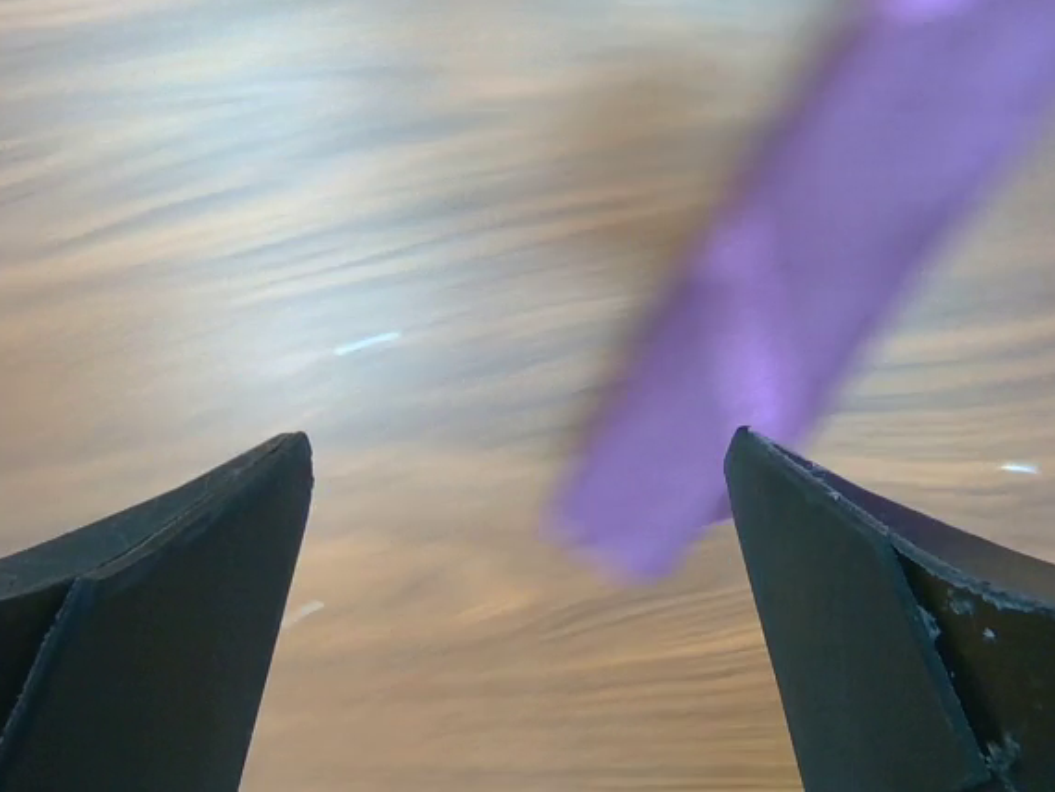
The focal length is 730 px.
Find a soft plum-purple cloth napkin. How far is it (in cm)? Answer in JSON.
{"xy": [946, 74], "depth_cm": 20.6}
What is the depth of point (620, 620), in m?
0.30
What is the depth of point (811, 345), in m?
0.24
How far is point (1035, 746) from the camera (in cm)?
6.3
